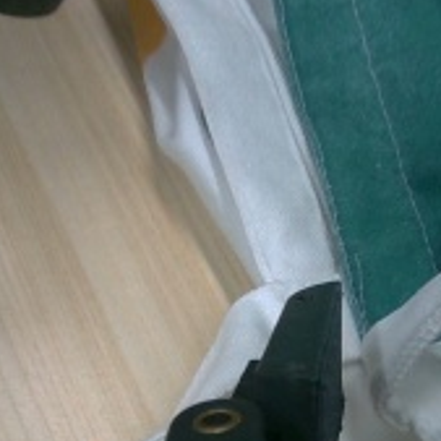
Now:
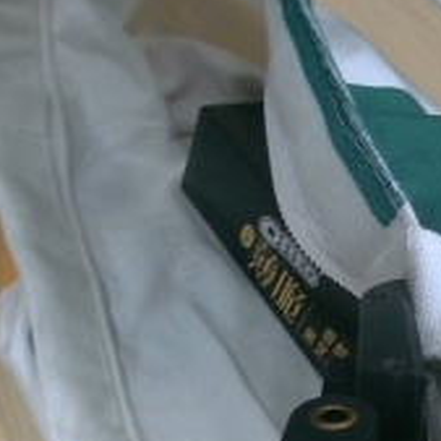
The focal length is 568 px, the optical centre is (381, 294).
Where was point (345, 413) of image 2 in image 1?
on the gripper
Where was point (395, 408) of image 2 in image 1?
on the gripper
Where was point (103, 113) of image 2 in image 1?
out of view
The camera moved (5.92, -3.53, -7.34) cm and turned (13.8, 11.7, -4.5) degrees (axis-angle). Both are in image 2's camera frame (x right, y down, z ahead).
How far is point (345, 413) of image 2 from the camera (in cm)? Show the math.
In image 1: it moves with the camera, so can't triangulate
Depth by eye ≈ 7.3 cm
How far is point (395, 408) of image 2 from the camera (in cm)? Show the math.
In image 1: it moves with the camera, so can't triangulate
Depth by eye ≈ 7.8 cm
